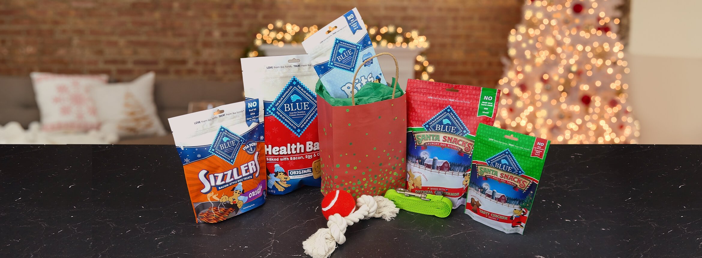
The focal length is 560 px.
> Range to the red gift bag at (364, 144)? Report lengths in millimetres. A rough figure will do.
1085
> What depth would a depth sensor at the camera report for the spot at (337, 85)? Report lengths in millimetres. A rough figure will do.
1111
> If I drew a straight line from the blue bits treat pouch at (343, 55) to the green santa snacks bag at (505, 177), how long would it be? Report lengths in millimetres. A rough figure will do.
387
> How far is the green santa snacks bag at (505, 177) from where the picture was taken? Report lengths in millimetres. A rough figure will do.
1017
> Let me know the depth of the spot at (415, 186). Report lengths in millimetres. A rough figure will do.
1160
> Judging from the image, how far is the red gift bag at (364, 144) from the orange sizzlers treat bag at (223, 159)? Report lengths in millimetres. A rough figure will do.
269
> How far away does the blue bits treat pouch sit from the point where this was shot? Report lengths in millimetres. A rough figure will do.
1106
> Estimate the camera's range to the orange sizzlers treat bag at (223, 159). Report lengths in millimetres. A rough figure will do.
1057
